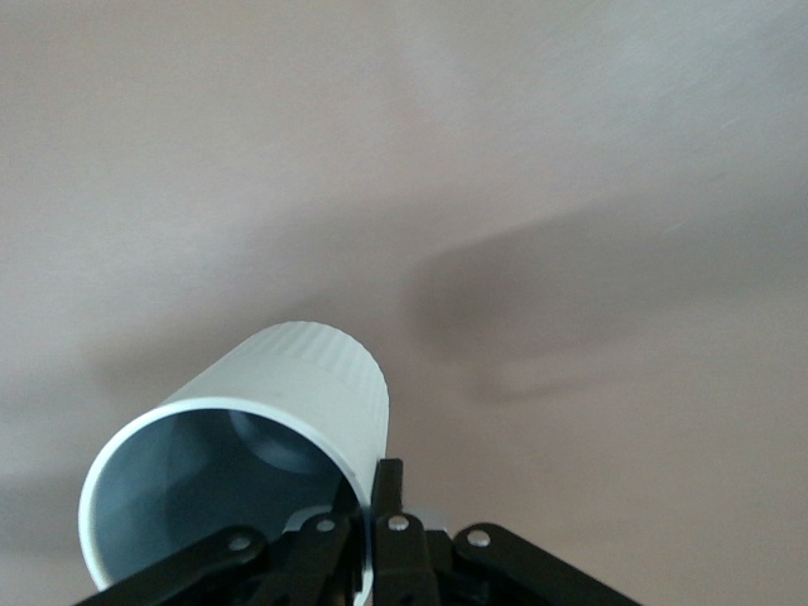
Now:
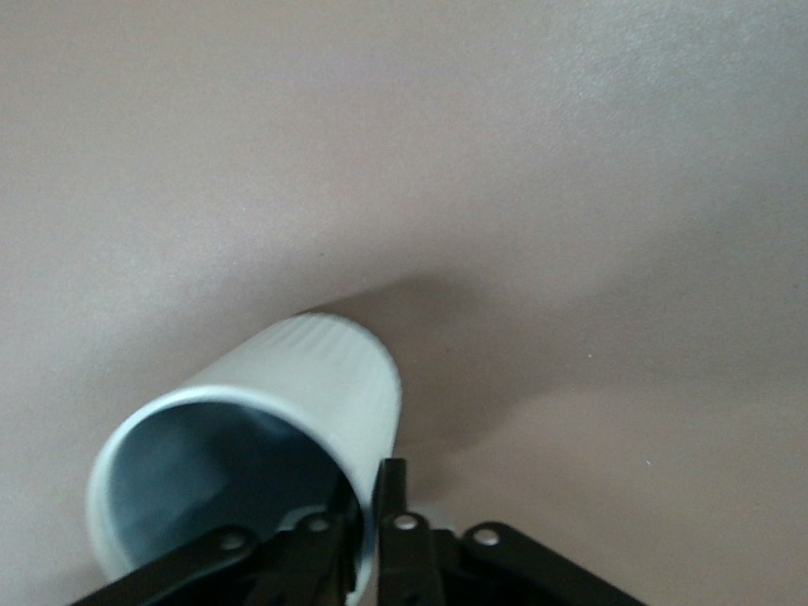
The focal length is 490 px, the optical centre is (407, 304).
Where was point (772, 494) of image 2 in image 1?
[516, 516]
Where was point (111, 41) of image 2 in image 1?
[142, 201]
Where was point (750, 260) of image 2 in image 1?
[506, 383]
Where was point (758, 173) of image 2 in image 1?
[511, 336]
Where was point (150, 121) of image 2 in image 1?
[161, 250]
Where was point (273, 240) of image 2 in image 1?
[231, 330]
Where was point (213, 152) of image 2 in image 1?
[199, 274]
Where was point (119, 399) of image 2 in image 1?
[126, 410]
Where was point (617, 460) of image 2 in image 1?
[429, 485]
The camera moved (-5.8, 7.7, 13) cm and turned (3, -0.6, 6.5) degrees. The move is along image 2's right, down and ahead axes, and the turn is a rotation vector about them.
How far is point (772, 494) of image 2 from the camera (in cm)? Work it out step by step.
Same point in image 1: (516, 516)
Lens distortion: small
Without the rotation = (516, 516) rotated by (-3, 0.6, -6.5) degrees = (549, 533)
Parallax in x = 549 - 772 = -223 px
Pixels from centre = 549 - 407 = 142 px
Depth = (focal length * move right - pixels from centre * move ahead) / parallax = (490 * (-5.8) - 142 * 13) / (-223) = (-2842 - 1846) / (-223) = -4688 / (-223) = 21.0 cm
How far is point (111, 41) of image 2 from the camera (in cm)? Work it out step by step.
Same point in image 1: (142, 201)
Lens distortion: small
Without the rotation = (142, 201) rotated by (-3, 0.6, -6.5) degrees = (142, 258)
Parallax in y = 258 - 41 = 217 px
Pixels from centre = 258 - 304 = -46 px
Depth = (focal length * move down - pixels from centre * move ahead) / parallax = (490 * 7.7 - (-46) * 13) / 217 = (3773 - (-598)) / 217 = 4371 / 217 = 20.1 cm
